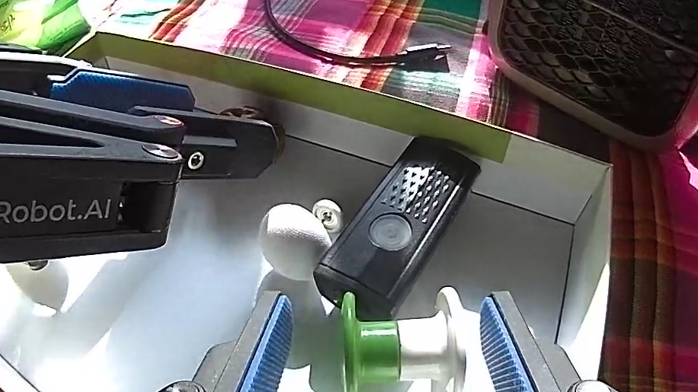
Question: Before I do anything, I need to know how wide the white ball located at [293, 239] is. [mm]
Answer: ~22 millimeters

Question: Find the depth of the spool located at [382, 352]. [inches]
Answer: ~4.5 inches

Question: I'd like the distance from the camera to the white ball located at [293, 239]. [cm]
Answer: ~14.0 centimeters

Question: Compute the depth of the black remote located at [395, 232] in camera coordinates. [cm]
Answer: ~14.2 centimeters

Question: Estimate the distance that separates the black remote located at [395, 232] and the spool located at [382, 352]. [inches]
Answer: ~1.6 inches

